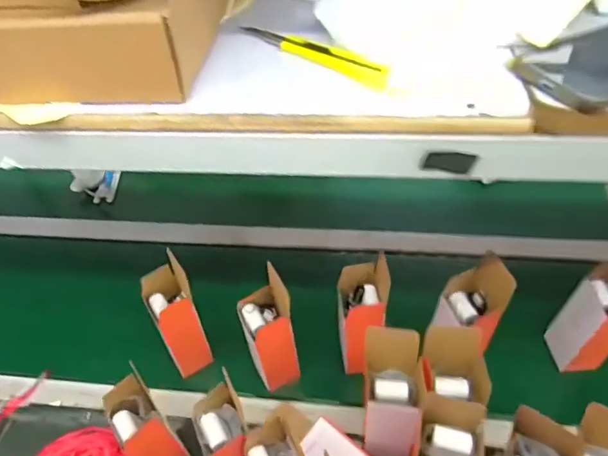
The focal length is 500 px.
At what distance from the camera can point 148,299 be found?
0.718 meters

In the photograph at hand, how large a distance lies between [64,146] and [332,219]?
2.921ft

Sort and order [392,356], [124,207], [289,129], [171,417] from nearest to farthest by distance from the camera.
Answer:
[289,129] → [392,356] → [171,417] → [124,207]

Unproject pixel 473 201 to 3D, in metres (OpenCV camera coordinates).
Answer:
(0.380, -0.060, 1.148)

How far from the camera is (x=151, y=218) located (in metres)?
1.160

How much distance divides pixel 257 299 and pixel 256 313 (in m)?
0.022

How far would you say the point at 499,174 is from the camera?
18.05 inches

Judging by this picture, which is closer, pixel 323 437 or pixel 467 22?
pixel 467 22

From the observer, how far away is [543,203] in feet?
3.501

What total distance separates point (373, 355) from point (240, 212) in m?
0.721

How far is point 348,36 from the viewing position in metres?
0.410

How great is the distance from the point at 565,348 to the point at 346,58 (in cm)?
60.3

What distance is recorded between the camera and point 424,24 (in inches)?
16.28

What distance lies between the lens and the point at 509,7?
0.410m

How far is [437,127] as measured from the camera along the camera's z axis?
358 mm

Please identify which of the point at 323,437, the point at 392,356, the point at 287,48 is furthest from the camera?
the point at 323,437

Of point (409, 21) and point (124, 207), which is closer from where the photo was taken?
point (409, 21)

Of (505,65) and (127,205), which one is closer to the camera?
(505,65)

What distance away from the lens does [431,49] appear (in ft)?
1.328

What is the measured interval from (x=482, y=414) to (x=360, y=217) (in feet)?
2.414

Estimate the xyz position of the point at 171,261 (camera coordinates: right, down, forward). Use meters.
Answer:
(-0.194, 0.049, 0.725)

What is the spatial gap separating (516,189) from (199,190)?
0.713 meters

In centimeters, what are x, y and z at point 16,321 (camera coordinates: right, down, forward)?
(-67.6, 21.9, 114.9)
